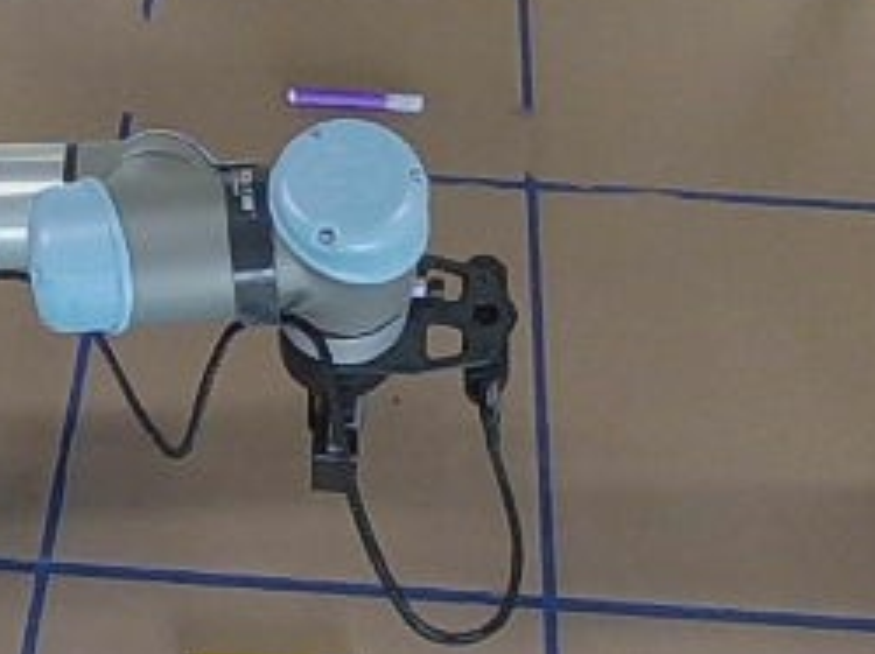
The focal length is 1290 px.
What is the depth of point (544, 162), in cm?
126.0
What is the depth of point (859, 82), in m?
1.311
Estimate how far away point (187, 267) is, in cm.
61.4
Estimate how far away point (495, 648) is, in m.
0.989
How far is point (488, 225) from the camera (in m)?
1.217
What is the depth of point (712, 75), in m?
1.324
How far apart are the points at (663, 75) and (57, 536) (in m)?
0.751
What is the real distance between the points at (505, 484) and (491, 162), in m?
0.333
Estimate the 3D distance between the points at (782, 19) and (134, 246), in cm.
98.6
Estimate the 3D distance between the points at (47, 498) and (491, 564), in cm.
36.3
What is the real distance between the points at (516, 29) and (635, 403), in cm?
43.7
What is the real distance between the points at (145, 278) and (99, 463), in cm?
50.3
